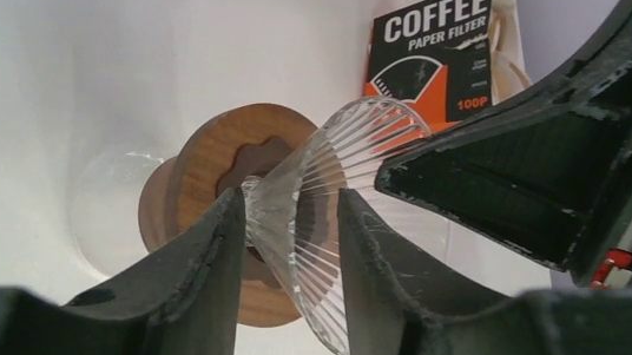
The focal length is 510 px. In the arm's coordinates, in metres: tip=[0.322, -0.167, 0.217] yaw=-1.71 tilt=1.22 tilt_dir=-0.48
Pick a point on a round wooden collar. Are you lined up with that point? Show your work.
Round wooden collar: pixel (247, 139)
Going straight down, the gripper lands at: (171, 213)
Offset right in the picture ≈ 0.029 m
Offset up in the picture ≈ 0.032 m
Picture right, in the arm's axes = (cos(yaw), sin(yaw)) = (cos(-1.71), sin(-1.71)) = (-0.139, -0.990)
Picture up, in the arm's axes = (-sin(yaw), cos(yaw)) = (0.990, -0.139)
Move = offset right × picture right + offset up × picture up = 0.029 × (-0.139, -0.990) + 0.032 × (0.990, -0.139) = (0.028, -0.033) m
New position = tip + move = (0.322, -0.167) + (0.028, -0.033) = (0.350, -0.200) m
Distance to move = √(0.028² + (-0.033)²) = 0.043 m
Lined up (within 0.02 m)? 0.043 ≥ 0.02, so no
